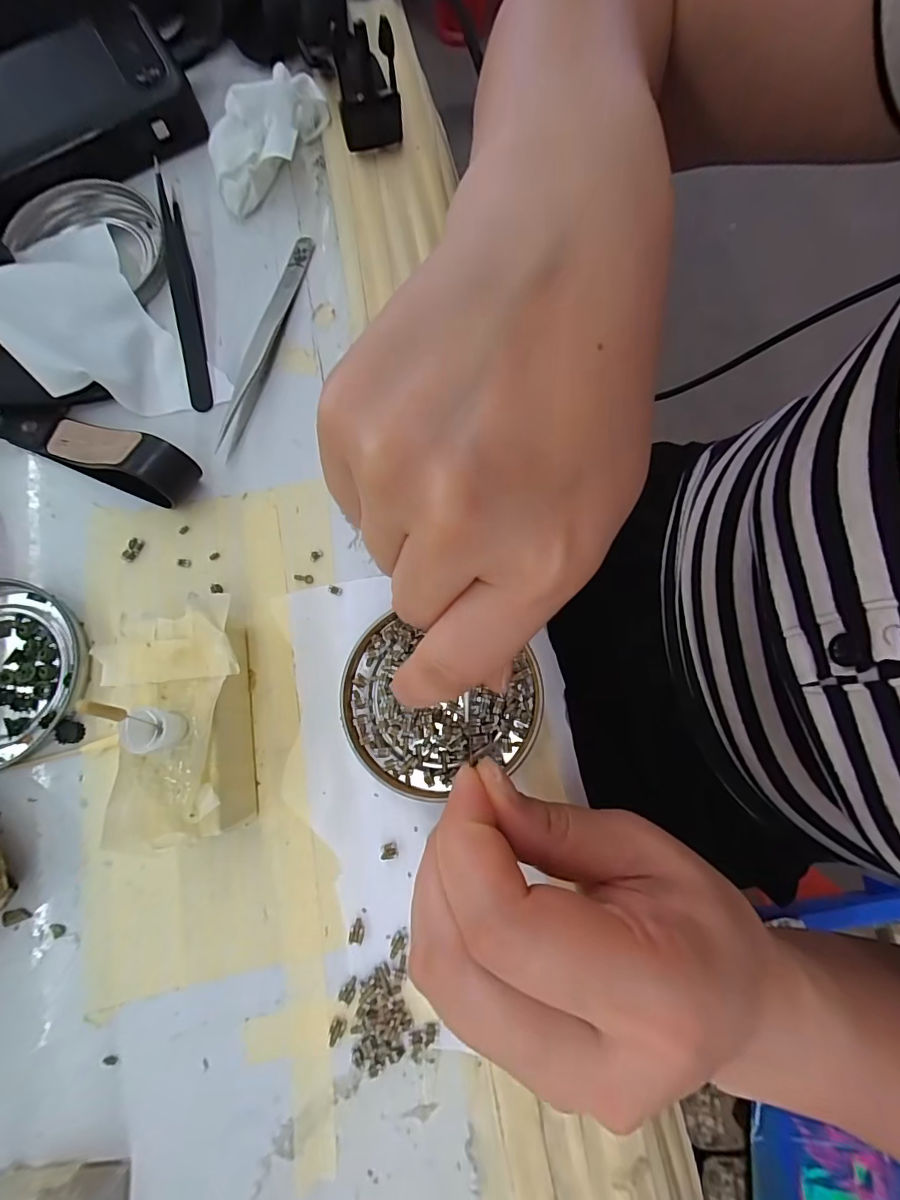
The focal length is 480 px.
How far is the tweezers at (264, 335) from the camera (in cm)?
23.5
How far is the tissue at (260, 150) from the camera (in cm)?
24.9
